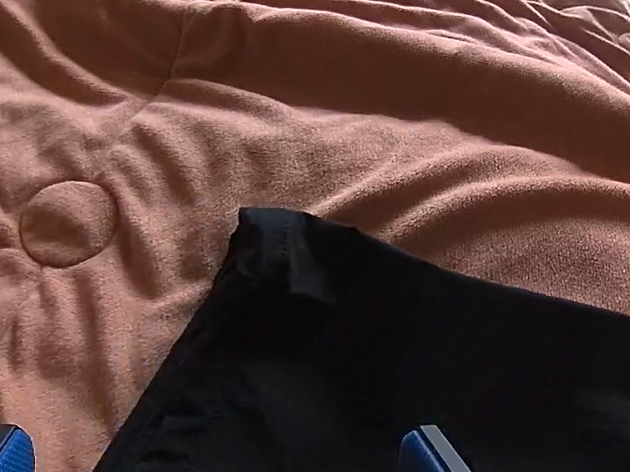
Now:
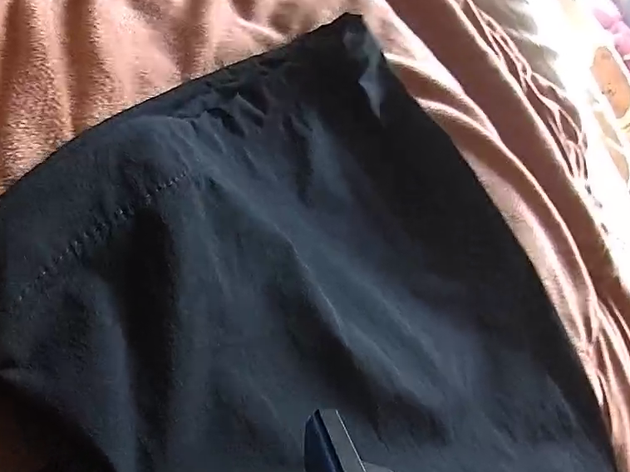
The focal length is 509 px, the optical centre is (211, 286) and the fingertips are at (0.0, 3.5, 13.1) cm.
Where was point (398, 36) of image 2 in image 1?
[334, 156]
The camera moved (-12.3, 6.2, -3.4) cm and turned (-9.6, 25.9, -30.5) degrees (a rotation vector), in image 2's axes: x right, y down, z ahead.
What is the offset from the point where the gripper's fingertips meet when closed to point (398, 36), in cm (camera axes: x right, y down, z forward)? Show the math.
Same point in image 1: (334, 156)
Lens distortion: too large to triangulate
Depth: about 27.0 cm
Right of the camera: about 11.5 cm
Down from the camera: about -15.3 cm
From the fingertips = (right, down, depth) - fingertips = (11.5, -15.3, 27.0) - (0.0, 3.5, 13.1) = (11.5, -18.8, 13.9) cm
Between the fingers? no
